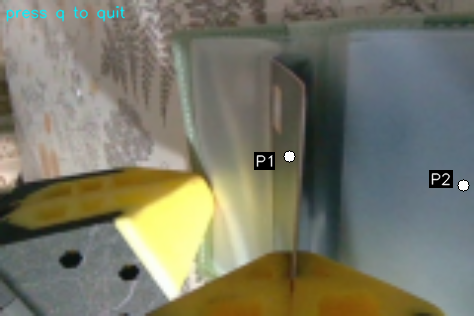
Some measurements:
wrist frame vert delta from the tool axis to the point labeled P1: Up 0.6 inches
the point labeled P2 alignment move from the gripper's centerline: Right 1.4 inches / up 1.0 inches
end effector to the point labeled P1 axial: 1.2 inches
